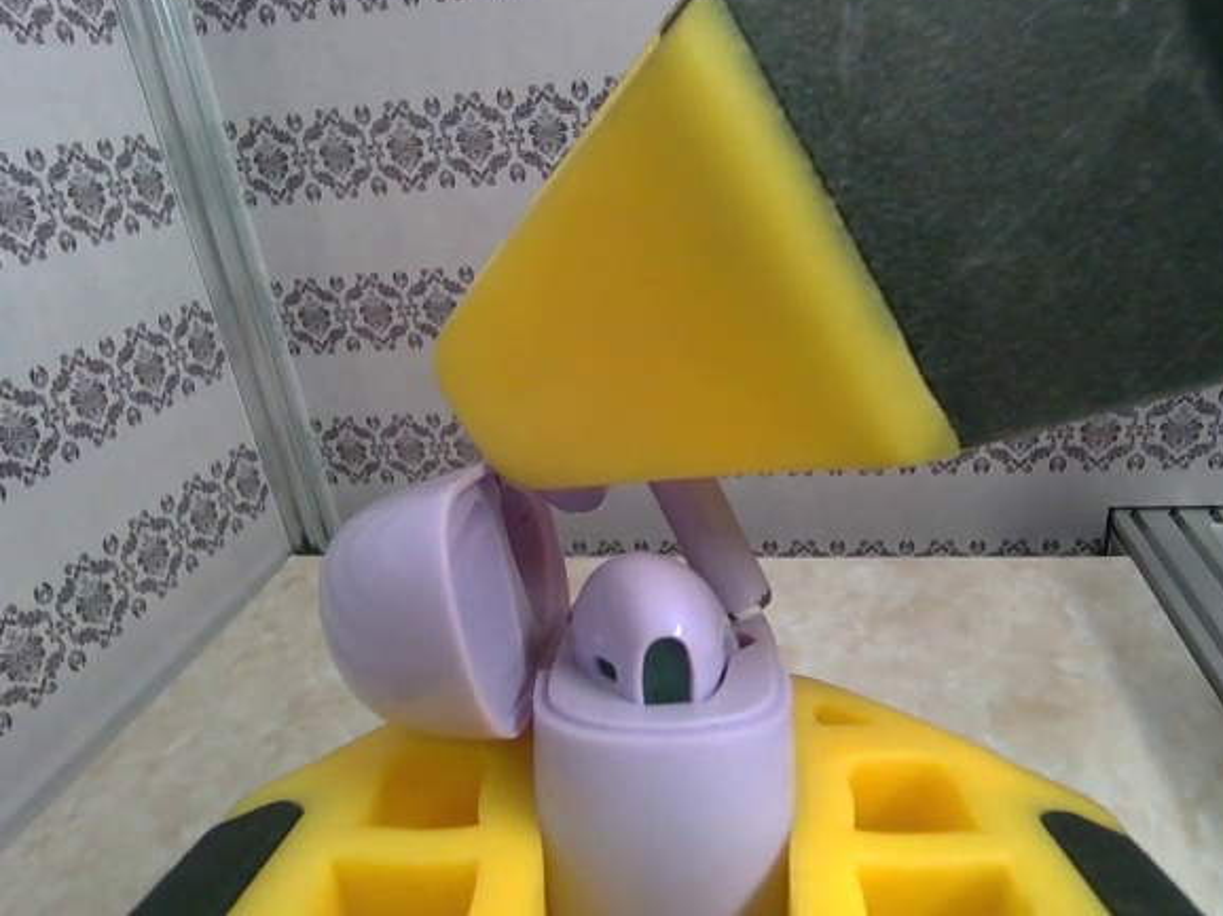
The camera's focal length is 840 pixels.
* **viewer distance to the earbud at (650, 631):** 5.9 centimetres
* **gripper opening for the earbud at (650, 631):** 1.2 centimetres
